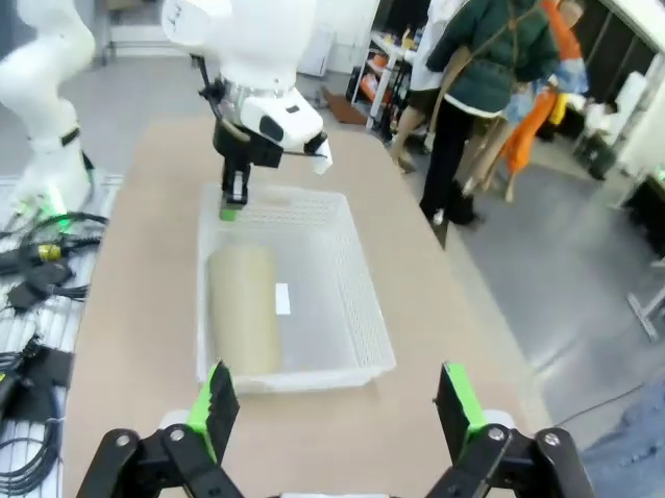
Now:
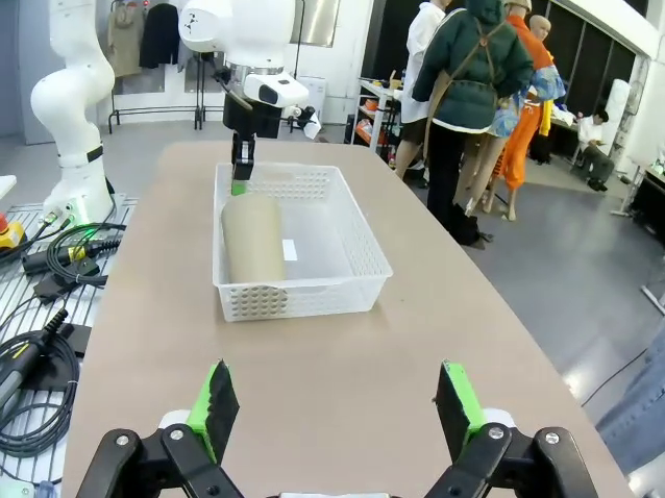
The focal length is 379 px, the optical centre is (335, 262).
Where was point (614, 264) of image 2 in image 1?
[603, 262]
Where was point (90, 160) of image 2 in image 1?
[64, 144]
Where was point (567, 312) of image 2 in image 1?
[551, 308]
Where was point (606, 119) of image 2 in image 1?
[616, 110]
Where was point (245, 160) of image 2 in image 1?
[237, 197]
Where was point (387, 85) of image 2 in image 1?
[399, 44]
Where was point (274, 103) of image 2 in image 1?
[278, 140]
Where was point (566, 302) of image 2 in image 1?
[551, 298]
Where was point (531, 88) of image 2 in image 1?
[551, 77]
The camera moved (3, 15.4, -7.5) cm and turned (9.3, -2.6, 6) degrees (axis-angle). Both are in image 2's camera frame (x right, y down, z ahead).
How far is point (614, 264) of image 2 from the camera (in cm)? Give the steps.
Same point in image 1: (603, 262)
Lens distortion: too large to triangulate
Depth ≈ 254.9 cm
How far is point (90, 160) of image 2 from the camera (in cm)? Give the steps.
Same point in image 1: (64, 144)
Lens distortion: too large to triangulate
Depth ≈ 71.1 cm
